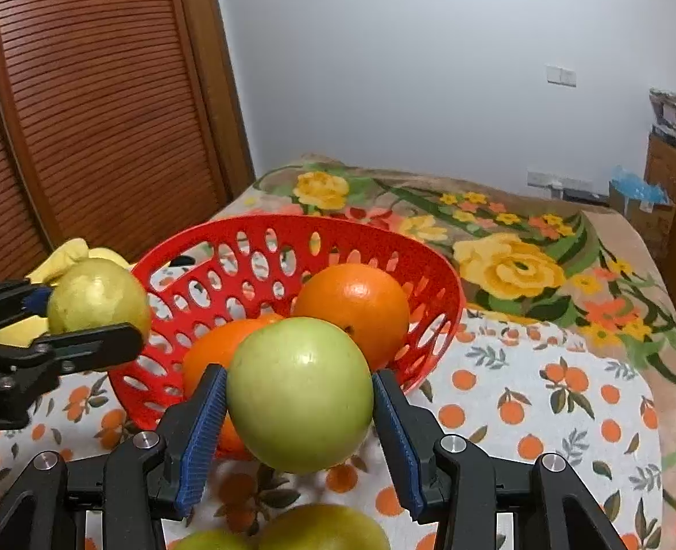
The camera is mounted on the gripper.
larger camera distance the round green apple located at column 301, row 395 or the orange-print cloth located at column 538, row 418: orange-print cloth
the point at column 505, row 41 depth estimate (centimeters): 138
camera-nearest of the point at column 289, row 492 and the point at column 365, row 203: point at column 289, row 492
nearest pick (the point at column 89, row 430, the point at column 139, row 203): point at column 89, row 430
more distant of the point at column 424, row 311 / the point at column 348, row 423: point at column 424, row 311
d(the orange-print cloth located at column 538, row 418, the round green apple located at column 301, row 395) (centimeters): 22
the point at column 424, row 311 ↔ the point at column 505, row 41 distance (centimeters): 187
measured distance the point at column 139, row 203 to the point at column 365, row 203 (centimeters): 74
